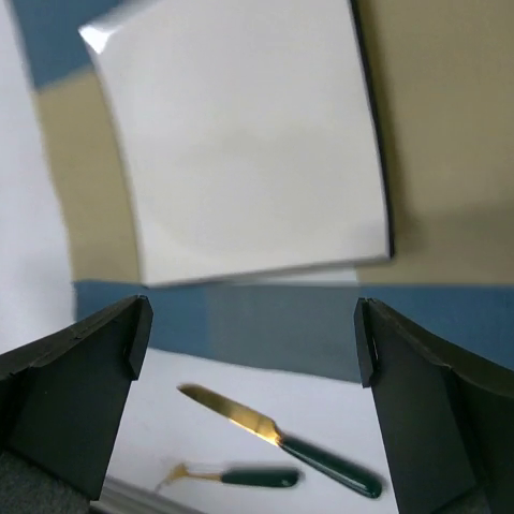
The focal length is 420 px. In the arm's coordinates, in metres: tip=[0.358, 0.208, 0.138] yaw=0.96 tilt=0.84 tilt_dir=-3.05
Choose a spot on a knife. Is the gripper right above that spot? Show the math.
Knife: at (349, 473)
Where the gripper would land: (373, 245)
Error right in the picture ≈ -0.013 m
Error up in the picture ≈ -0.175 m
Picture right, in the arm's axes = (cos(yaw), sin(yaw)) = (cos(0.96), sin(0.96)) = (0.574, 0.819)
Picture up, in the arm's axes = (-sin(yaw), cos(yaw)) = (-0.819, 0.574)
Move = error right · picture right + error up · picture up = -0.013 · (0.574, 0.819) + (-0.175) · (-0.819, 0.574) = (0.136, -0.111) m
Goal = tip + move = (0.358, 0.208) + (0.136, -0.111) = (0.494, 0.097) m
Distance to move = √(0.136² + (-0.111)²) = 0.176 m
Lined up (within 0.02 m)? 0.176 ≥ 0.02, so no
